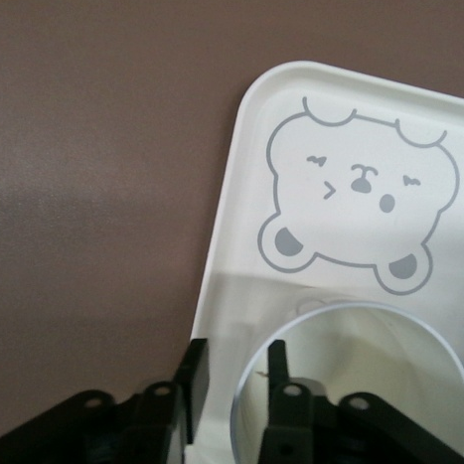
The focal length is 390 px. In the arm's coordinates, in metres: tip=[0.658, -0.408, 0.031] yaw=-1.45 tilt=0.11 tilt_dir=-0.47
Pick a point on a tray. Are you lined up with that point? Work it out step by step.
Tray: pixel (419, 201)
Where the gripper would land: (236, 375)
Error right in the picture ≈ 0.098 m
Error up in the picture ≈ 0.076 m
Picture right, in the arm's axes = (cos(yaw), sin(yaw)) = (cos(-1.45), sin(-1.45)) = (0.121, -0.993)
Picture up, in the arm's axes = (-sin(yaw), cos(yaw)) = (0.993, 0.121)
Move = error right × picture right + error up × picture up = 0.098 × (0.121, -0.993) + 0.076 × (0.993, 0.121) = (0.087, -0.088) m
Target = tip + move = (0.658, -0.408) + (0.087, -0.088) = (0.745, -0.496) m
Length of the move = √(0.087² + (-0.088)²) = 0.124 m
Lined up (within 0.02 m)? 0.124 ≥ 0.02, so no
